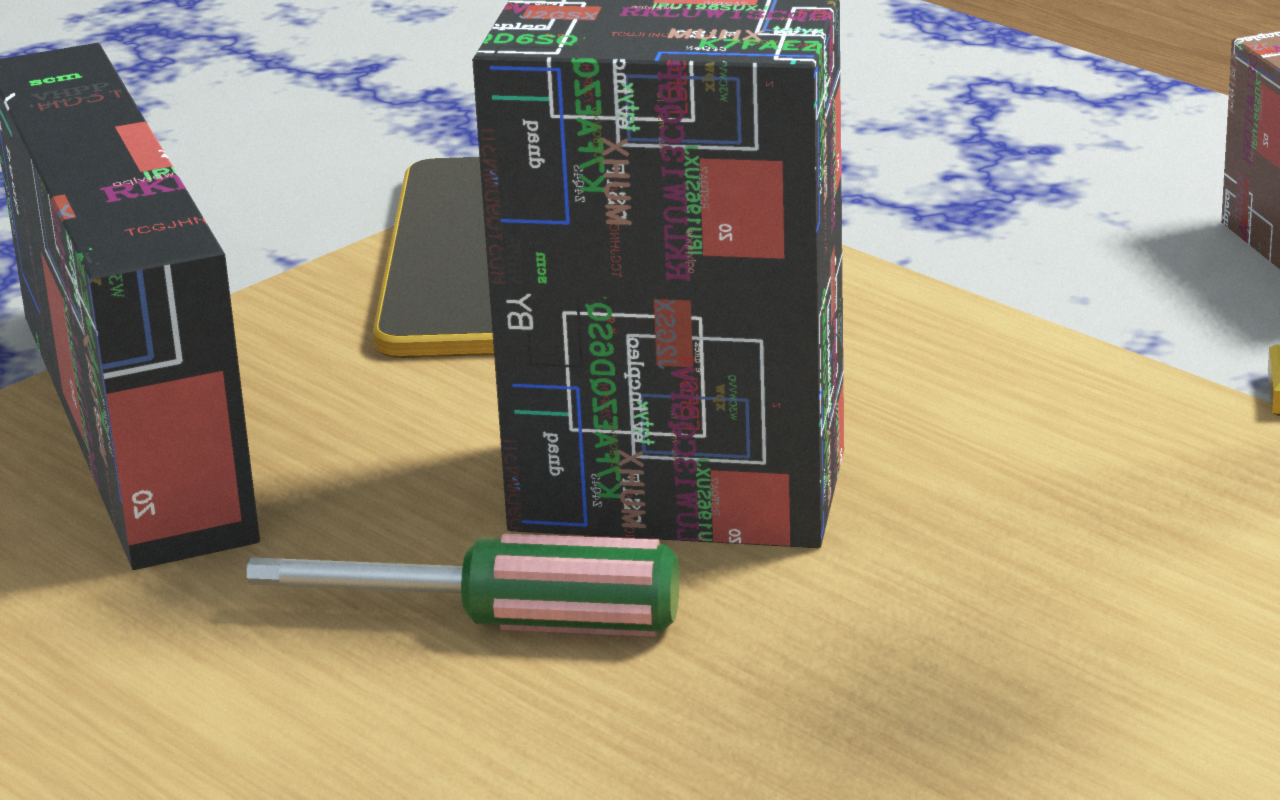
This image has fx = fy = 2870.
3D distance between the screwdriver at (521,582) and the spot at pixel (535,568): 0.6 cm
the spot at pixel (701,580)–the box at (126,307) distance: 18.2 cm
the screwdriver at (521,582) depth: 79.9 cm
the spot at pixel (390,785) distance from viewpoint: 75.0 cm
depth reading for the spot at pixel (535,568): 79.8 cm
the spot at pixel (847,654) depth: 79.6 cm
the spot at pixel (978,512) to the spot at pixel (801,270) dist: 10.6 cm
